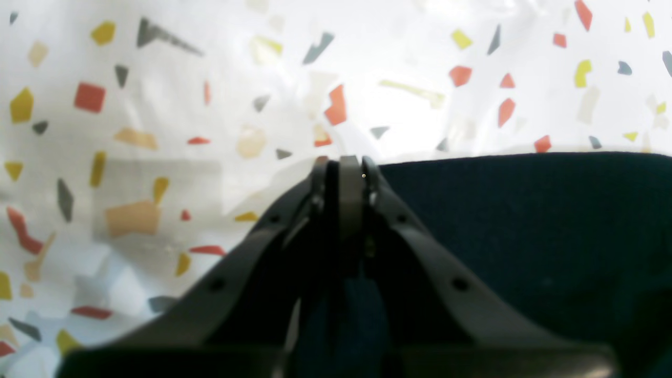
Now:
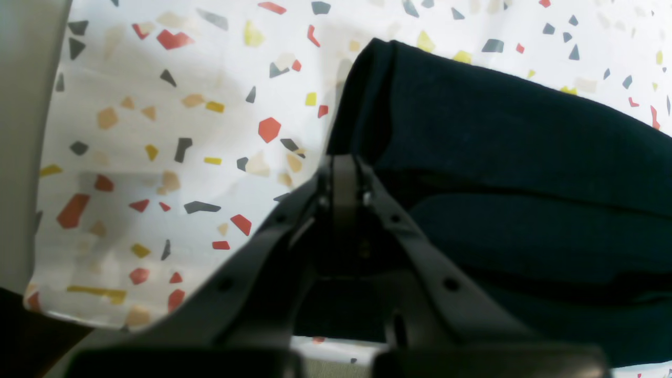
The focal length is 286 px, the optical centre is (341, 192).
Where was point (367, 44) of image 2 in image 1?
hidden
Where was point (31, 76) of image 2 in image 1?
out of view
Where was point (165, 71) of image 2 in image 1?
out of view
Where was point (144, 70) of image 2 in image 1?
out of view
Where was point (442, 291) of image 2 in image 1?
on the gripper
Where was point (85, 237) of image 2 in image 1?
out of view
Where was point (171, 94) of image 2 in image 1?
out of view
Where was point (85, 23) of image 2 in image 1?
out of view
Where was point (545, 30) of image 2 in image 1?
hidden
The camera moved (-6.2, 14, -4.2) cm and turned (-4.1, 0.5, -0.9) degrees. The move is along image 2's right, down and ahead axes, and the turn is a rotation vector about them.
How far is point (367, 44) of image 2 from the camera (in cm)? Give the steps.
Match in image 1: hidden, so can't triangulate
Estimated depth: about 16.2 cm
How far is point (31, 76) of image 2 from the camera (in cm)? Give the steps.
Match in image 1: out of view, so can't triangulate
Estimated depth: about 14.2 cm
